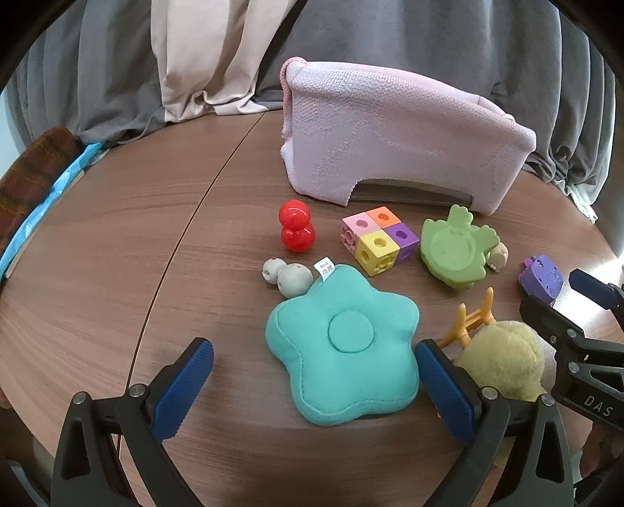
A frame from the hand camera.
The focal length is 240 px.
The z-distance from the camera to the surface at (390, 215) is 6.5 in.
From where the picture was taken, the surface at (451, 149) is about 5.6 in away.
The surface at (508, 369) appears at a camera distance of 2.6 in.
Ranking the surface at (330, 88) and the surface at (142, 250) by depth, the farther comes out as the surface at (142, 250).
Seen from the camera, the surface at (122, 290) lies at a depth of 5.5 in.
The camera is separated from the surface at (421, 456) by 3.4 in.
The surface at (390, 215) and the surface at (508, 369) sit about 5.1 in from each other.
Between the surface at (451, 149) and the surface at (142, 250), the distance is 10.1 in.
